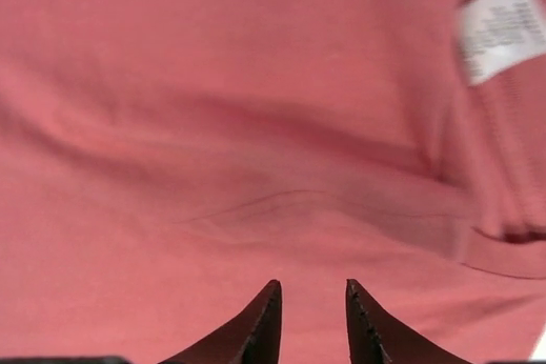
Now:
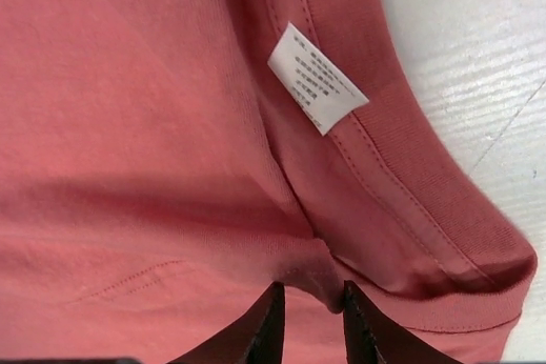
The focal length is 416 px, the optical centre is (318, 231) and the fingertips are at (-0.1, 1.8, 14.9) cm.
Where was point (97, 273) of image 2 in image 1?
[221, 193]
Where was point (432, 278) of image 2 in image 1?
[519, 228]
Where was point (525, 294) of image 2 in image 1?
out of view
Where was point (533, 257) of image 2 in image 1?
out of view
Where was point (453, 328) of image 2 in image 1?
[531, 274]
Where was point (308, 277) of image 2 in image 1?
[422, 221]
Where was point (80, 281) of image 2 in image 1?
[200, 200]
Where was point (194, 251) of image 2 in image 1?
[324, 182]
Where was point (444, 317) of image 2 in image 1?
[527, 263]
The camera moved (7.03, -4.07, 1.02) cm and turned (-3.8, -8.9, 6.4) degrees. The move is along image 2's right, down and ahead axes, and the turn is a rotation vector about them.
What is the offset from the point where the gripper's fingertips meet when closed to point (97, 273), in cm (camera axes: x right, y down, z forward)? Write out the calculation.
Same point in image 1: (221, 193)
Lens distortion: small
Without the rotation = (221, 193) rotated by (3.8, 8.9, -6.4) degrees = (282, 174)
Shift in x = 282 - 97 = 185 px
Pixels from centre = 282 - 318 = -36 px
Depth = (focal length * move right - pixels from centre * move ahead) / shift = (416 * 7.03 - (-36) * 1.02) / 185 = (2924.48 - (-36.72)) / 185 = 2961.2 / 185 = 16.0 cm
Right of the camera = (x - centre x) * depth / focal length = (97 - 318) * 16.0 / 416 = -8.5 cm
Down from the camera = (y - centre y) * depth / focal length = (273 - 231) * 16.0 / 416 = 1.6 cm
Offset = (right, down, depth) - fingertips = (-8.5, 1.6, 16.0) - (-0.1, 1.8, 14.9) = (-8.4, -0.2, 1.1) cm
Between the fingers? no
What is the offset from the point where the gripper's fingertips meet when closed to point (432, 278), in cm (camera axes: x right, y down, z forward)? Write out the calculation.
Same point in image 1: (519, 228)
Lens distortion: small
Without the rotation = (519, 228) rotated by (3.8, 8.9, -6.4) degrees = (604, 170)
Shift in x = 604 - 432 = 172 px
Pixels from centre = 604 - 318 = 286 px
Depth = (focal length * move right - pixels from centre * move ahead) / shift = (416 * 7.03 - 286 * 1.02) / 172 = (2924.48 - 291.72) / 172 = 2632.76 / 172 = 15.3 cm
Right of the camera = (x - centre x) * depth / focal length = (432 - 318) * 15.3 / 416 = 4.2 cm
Down from the camera = (y - centre y) * depth / focal length = (278 - 231) * 15.3 / 416 = 1.7 cm
Offset = (right, down, depth) - fingertips = (4.2, 1.7, 15.3) - (-0.1, 1.8, 14.9) = (4.3, -0.1, 0.4) cm
Between the fingers? maybe
